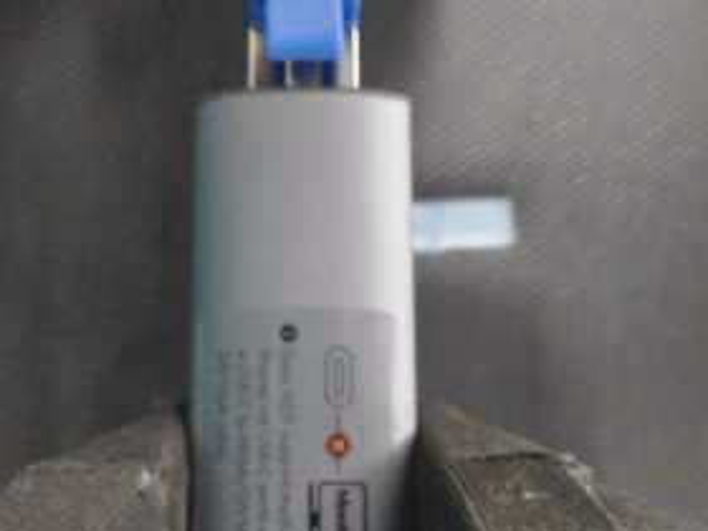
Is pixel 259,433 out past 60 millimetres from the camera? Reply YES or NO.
YES.
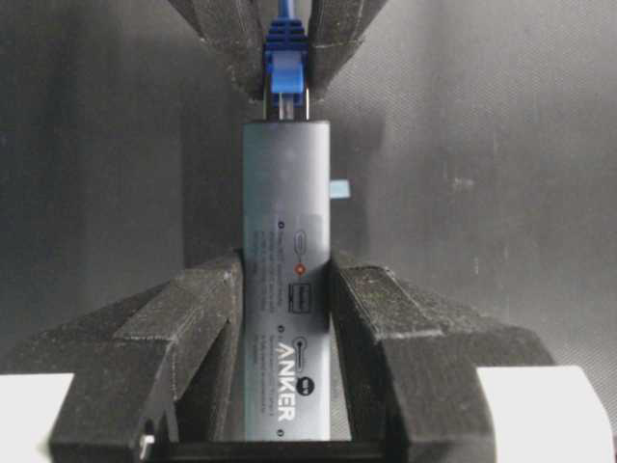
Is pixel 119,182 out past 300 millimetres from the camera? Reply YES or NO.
NO.
